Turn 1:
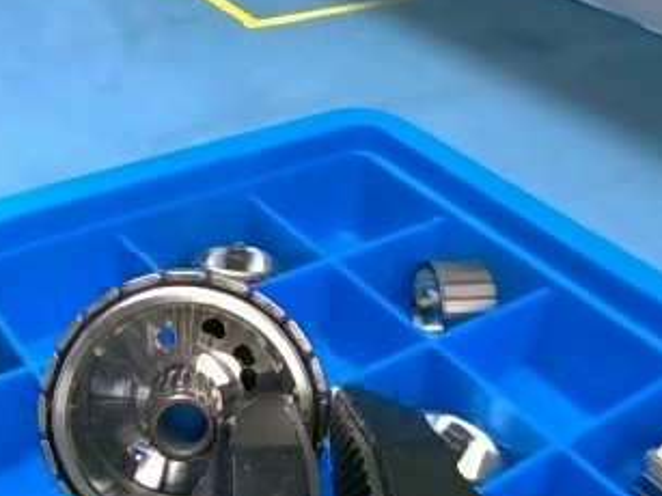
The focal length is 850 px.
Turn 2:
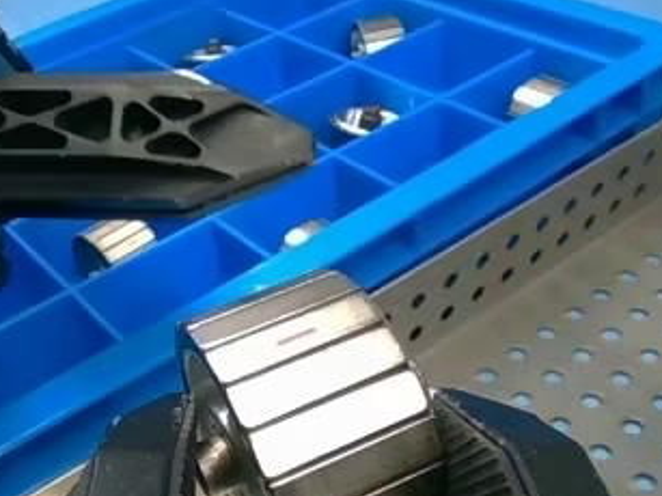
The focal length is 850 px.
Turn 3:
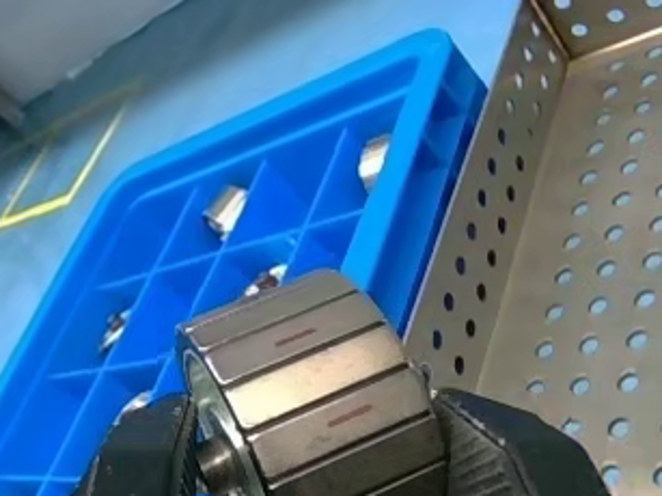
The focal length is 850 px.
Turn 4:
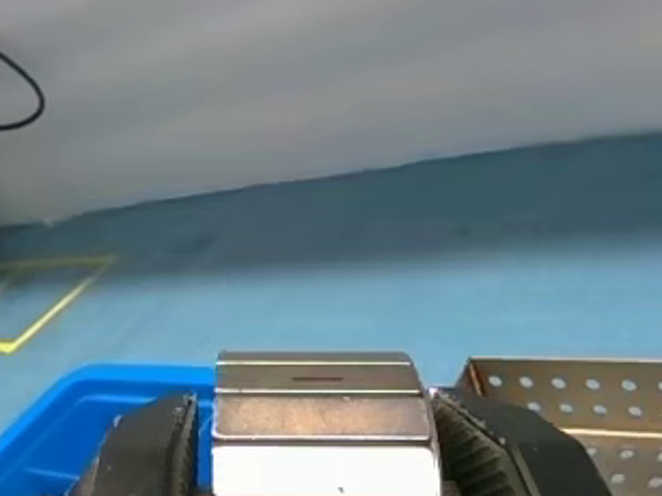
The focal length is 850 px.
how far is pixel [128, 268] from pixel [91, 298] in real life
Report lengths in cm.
4.6 cm.
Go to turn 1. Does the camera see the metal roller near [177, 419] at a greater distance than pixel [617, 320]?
No.
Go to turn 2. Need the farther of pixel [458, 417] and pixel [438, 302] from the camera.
Pixel [438, 302].
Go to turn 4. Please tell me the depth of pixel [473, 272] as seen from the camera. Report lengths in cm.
53.5 cm.
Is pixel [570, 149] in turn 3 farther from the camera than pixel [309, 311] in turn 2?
Yes.
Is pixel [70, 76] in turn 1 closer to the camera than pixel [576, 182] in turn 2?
No.
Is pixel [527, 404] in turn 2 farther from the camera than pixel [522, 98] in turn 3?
No.
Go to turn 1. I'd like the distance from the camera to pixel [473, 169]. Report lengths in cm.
32.0 cm.
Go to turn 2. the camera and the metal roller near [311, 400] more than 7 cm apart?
Yes.
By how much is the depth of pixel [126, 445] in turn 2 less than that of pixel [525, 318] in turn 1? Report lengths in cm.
21.1 cm.
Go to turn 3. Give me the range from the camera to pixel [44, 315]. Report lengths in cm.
41.8 cm.
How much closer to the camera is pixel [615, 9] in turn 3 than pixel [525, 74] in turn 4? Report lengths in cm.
28.5 cm.
